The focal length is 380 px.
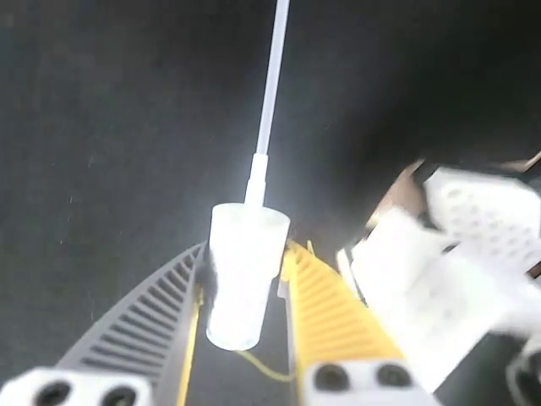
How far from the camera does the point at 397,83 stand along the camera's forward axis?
188 mm

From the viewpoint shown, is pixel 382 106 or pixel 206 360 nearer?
pixel 382 106

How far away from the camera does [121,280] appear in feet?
0.765

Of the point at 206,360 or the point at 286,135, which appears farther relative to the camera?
the point at 206,360

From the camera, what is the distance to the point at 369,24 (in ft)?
0.574

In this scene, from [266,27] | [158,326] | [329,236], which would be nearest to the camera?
[158,326]

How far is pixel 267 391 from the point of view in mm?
286

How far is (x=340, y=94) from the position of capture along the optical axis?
0.188 metres

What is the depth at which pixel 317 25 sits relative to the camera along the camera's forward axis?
175 millimetres

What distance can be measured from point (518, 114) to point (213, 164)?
0.522ft

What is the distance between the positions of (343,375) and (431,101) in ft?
0.518

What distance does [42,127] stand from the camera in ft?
0.664

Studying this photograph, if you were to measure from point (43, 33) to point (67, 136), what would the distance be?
0.050 meters

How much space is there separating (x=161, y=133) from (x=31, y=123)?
69 mm

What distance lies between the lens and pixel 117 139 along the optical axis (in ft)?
0.665

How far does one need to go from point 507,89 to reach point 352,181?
0.088 metres

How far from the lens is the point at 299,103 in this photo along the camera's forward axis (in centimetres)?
18.9

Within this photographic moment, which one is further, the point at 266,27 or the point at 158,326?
the point at 266,27

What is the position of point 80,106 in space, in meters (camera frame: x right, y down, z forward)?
(-0.092, -0.047, 0.198)

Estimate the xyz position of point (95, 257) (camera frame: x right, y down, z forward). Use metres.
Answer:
(-0.098, 0.036, 0.230)

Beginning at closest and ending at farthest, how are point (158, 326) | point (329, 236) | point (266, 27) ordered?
1. point (158, 326)
2. point (266, 27)
3. point (329, 236)

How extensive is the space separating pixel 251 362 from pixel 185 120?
6.93 inches

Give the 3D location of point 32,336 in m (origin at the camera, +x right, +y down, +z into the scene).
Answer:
(-0.150, 0.091, 0.253)
